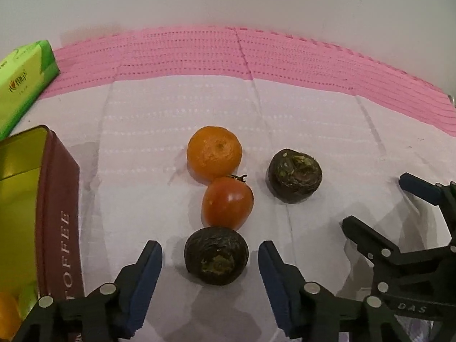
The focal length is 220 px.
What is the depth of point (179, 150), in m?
0.17
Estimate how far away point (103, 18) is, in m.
0.24
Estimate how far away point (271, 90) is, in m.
0.22
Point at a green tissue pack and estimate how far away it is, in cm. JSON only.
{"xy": [35, 75], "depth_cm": 18.8}
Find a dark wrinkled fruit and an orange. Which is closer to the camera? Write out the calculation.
Dark wrinkled fruit: at (215, 251), depth ≈ 11.7 cm
Orange: at (213, 150), depth ≈ 14.3 cm
Comparison: 11.7 < 14.3
Closer: dark wrinkled fruit
